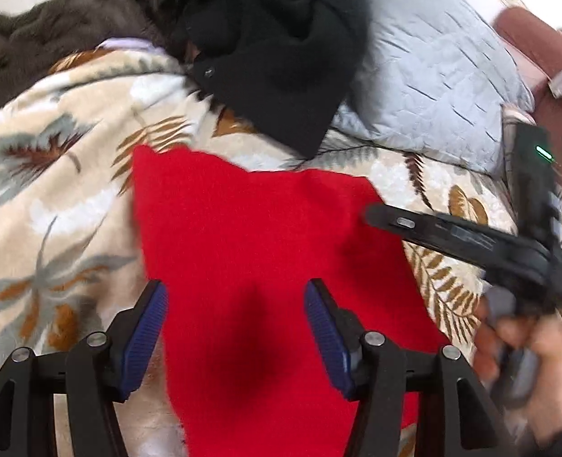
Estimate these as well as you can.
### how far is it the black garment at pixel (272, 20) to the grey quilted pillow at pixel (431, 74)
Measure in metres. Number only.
0.268

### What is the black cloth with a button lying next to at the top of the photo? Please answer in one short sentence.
The black cloth is lying next to a pale grey quilted item.

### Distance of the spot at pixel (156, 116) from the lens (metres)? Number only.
0.309

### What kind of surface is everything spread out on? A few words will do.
A cream fabric with leaf prints

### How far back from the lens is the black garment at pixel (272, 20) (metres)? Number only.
0.286

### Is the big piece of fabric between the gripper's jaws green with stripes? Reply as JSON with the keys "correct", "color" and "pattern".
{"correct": false, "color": "red", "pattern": "plain"}

